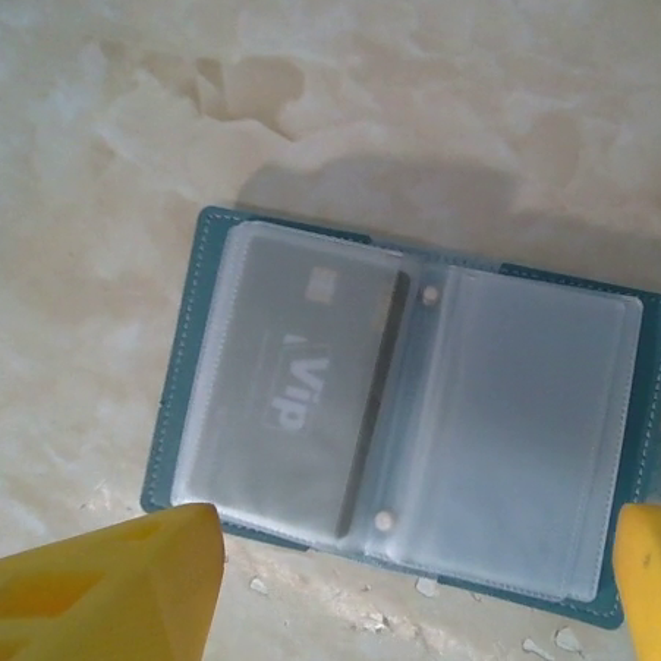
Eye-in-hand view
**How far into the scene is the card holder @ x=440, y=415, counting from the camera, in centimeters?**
18.1 cm.

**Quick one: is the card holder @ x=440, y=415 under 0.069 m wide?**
No.

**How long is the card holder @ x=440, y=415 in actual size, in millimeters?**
156 mm.

